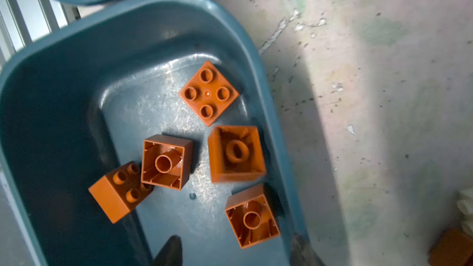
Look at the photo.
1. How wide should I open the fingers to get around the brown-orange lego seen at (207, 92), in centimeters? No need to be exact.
about 3 centimeters
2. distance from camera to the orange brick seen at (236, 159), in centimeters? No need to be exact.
about 14 centimeters
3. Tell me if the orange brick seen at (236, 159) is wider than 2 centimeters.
yes
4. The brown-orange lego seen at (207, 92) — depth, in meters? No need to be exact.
about 0.15 meters
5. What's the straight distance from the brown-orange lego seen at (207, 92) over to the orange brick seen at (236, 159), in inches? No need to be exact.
about 2 inches
